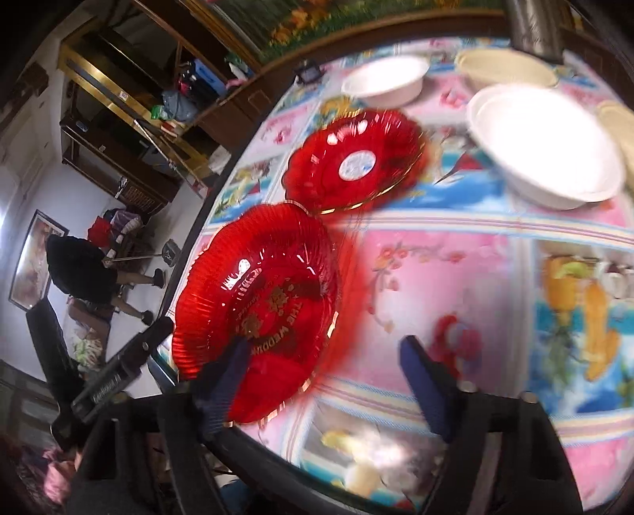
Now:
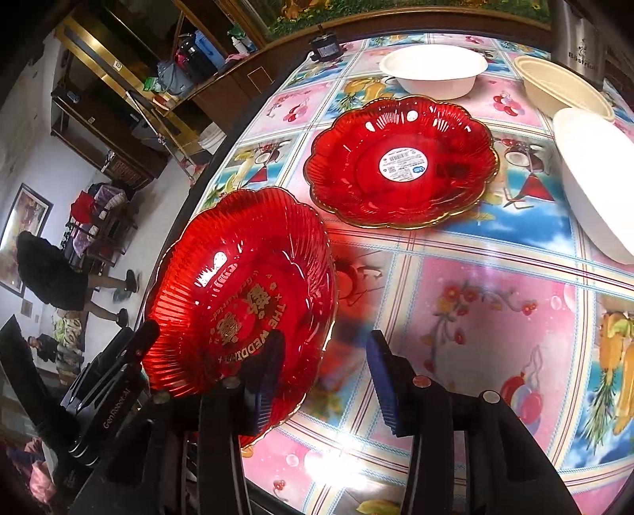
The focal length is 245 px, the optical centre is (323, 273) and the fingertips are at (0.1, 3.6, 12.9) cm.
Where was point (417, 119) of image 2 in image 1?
[367, 128]
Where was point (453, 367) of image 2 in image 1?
[391, 309]
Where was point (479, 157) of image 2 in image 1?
[411, 148]
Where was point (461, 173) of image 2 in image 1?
[399, 163]
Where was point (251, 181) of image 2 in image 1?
[248, 194]
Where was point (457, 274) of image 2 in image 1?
[392, 239]
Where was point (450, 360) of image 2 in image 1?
[387, 303]
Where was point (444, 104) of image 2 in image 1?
[387, 112]
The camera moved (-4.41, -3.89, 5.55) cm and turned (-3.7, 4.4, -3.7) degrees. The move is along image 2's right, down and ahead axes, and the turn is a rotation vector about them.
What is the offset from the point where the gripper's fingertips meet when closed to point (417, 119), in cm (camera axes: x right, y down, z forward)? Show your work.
In image 1: (367, 128)
Lens distortion: too large to triangulate
Depth ≈ 18.5 cm
Right of the camera ≈ 8.9 cm
Down from the camera ≈ -14.5 cm
Offset = (right, down, depth) − fingertips = (8.9, -14.5, 18.5) − (0.1, 3.6, 12.9) = (8.8, -18.1, 5.6) cm
Would the fingertips close on that exact spot? no
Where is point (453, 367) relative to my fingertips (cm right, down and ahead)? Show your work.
In image 1: (391, 309)
Lens distortion: too large to triangulate
Depth ≈ 12.5 cm
Right of the camera ≈ 7.9 cm
Down from the camera ≈ 5.7 cm
Offset = (right, down, depth) − fingertips = (7.9, 5.7, 12.5) − (0.1, 3.6, 12.9) = (7.8, 2.1, -0.4) cm
Would the fingertips close on that exact spot? no
